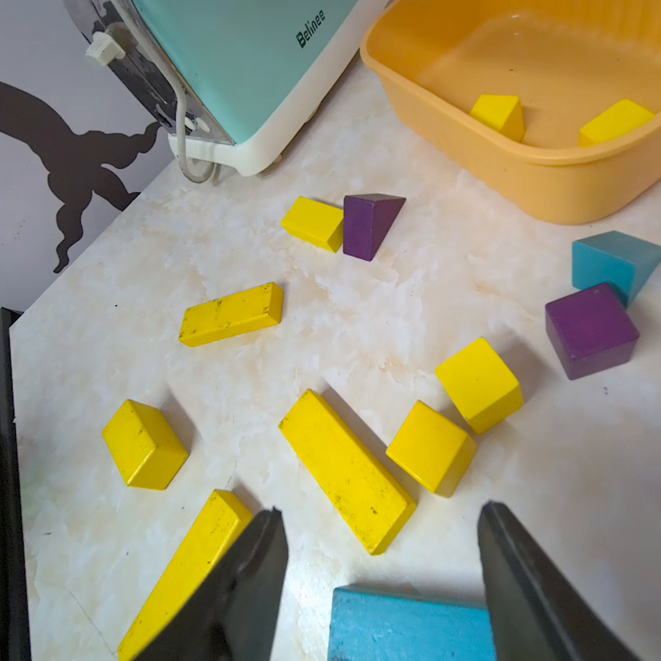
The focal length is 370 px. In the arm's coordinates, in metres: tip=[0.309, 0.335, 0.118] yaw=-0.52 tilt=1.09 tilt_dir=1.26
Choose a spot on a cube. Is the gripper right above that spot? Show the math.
Cube: pixel (480, 384)
Where the gripper would land: (464, 552)
Error right in the picture ≈ 0.022 m
Error up in the picture ≈ 0.064 m
Picture right, in the arm's axes = (cos(yaw), sin(yaw)) = (cos(-0.52), sin(-0.52)) = (0.868, -0.497)
Picture up, in the arm's axes = (-sin(yaw), cos(yaw)) = (0.497, 0.868)
Move = error right · picture right + error up · picture up = 0.022 · (0.868, -0.497) + 0.064 · (0.497, 0.868) = (0.051, 0.045) m
Target = tip + move = (0.309, 0.335) + (0.051, 0.045) = (0.360, 0.380) m
Length of the move = √(0.051² + 0.045²) = 0.068 m
Lined up (within 0.02 m)? 0.068 ≥ 0.02, so no
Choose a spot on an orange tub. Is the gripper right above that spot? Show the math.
Orange tub: pixel (576, 56)
Where the gripper would land: (464, 552)
Error right in the picture ≈ 0.126 m
Error up in the picture ≈ 0.300 m
Picture right, in the arm's axes = (cos(yaw), sin(yaw)) = (cos(-0.52), sin(-0.52)) = (0.868, -0.497)
Picture up, in the arm's axes = (-sin(yaw), cos(yaw)) = (0.497, 0.868)
Move = error right · picture right + error up · picture up = 0.126 · (0.868, -0.497) + 0.300 · (0.497, 0.868) = (0.258, 0.198) m
Target = tip + move = (0.309, 0.335) + (0.258, 0.198) = (0.567, 0.533) m
Length of the move = √(0.258² + 0.198²) = 0.325 m
Lined up (within 0.02 m)? 0.325 ≥ 0.02, so no
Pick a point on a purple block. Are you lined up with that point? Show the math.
Purple block: pixel (370, 212)
Where the gripper would land: (464, 552)
Error right in the picture ≈ -0.037 m
Error up in the picture ≈ 0.195 m
Picture right, in the arm's axes = (cos(yaw), sin(yaw)) = (cos(-0.52), sin(-0.52)) = (0.868, -0.497)
Picture up, in the arm's axes = (-sin(yaw), cos(yaw)) = (0.497, 0.868)
Move = error right · picture right + error up · picture up = -0.037 · (0.868, -0.497) + 0.195 · (0.497, 0.868) = (0.065, 0.188) m
Target = tip + move = (0.309, 0.335) + (0.065, 0.188) = (0.374, 0.523) m
Length of the move = √(0.065² + 0.188²) = 0.199 m
Lined up (within 0.02 m)? 0.199 ≥ 0.02, so no
